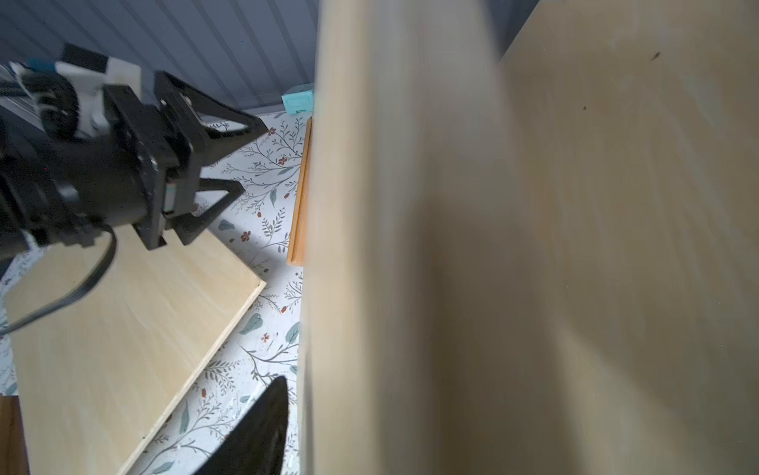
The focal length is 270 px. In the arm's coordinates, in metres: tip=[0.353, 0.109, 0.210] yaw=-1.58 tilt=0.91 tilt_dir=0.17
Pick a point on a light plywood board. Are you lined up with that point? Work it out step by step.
Light plywood board: pixel (109, 360)
Where the gripper would land if lowered vertically: (405, 373)
Error right in the picture ≈ -0.350 m
Error up in the picture ≈ 0.006 m
Picture right, in the arm's axes = (cos(yaw), sin(yaw)) = (cos(-1.58), sin(-1.58)) = (-0.009, -1.000)
Picture up, in the arm's axes = (-sin(yaw), cos(yaw)) = (1.000, -0.009)
Move = error right × picture right + error up × picture up = -0.350 × (-0.009, -1.000) + 0.006 × (1.000, -0.009) = (0.009, 0.350) m
Goal = tip + move = (0.353, 0.109) + (0.009, 0.350) = (0.362, 0.459) m
Distance to move = √(0.009² + 0.350²) = 0.350 m
Lined up (within 0.02 m)? 0.350 ≥ 0.02, so no
